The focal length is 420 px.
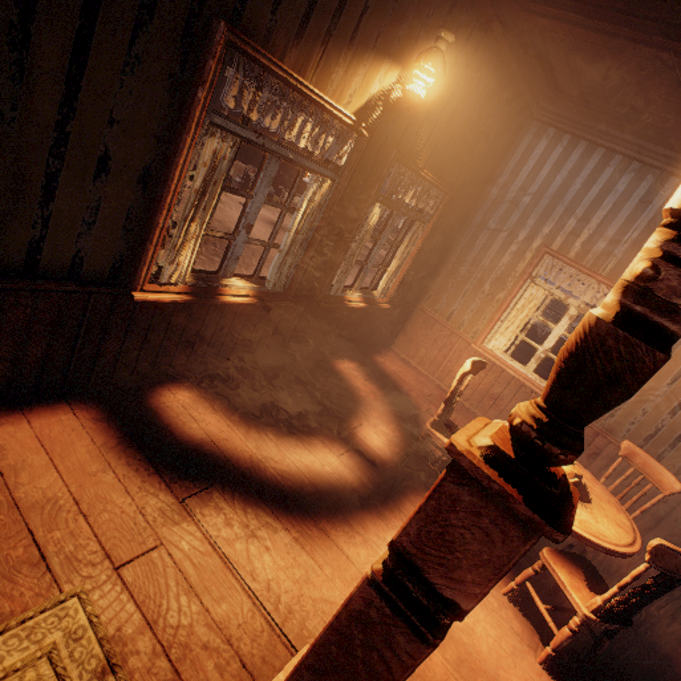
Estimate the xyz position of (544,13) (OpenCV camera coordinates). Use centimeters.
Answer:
(173, -276, 358)

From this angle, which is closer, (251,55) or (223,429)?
(251,55)

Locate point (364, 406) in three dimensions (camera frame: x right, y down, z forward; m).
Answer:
(0.27, 0.75, 4.77)

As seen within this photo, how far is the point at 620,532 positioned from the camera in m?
3.21

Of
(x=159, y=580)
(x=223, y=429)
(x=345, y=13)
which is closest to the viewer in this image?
(x=159, y=580)

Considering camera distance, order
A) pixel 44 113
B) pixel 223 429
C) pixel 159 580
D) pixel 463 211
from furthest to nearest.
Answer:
pixel 463 211, pixel 223 429, pixel 159 580, pixel 44 113

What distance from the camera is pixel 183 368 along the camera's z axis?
11.8ft

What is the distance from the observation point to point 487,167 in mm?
5659

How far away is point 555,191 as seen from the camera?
5.54 metres

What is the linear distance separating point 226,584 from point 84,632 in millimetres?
682

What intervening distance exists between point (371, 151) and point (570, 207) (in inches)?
126

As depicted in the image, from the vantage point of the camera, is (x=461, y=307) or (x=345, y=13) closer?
(x=345, y=13)

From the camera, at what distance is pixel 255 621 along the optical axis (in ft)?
7.22

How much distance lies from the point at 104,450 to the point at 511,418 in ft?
8.10

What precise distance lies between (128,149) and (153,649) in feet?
8.04

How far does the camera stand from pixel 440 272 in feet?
21.2

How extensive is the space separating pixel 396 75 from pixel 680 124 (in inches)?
116

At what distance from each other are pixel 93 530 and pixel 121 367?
4.02 feet

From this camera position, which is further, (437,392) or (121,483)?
(437,392)

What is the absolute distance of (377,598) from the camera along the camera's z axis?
141cm

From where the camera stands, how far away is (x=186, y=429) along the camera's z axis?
124 inches

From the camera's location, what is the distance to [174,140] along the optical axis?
95.6 inches

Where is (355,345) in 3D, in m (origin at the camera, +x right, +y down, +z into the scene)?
(0.21, 0.08, 5.87)
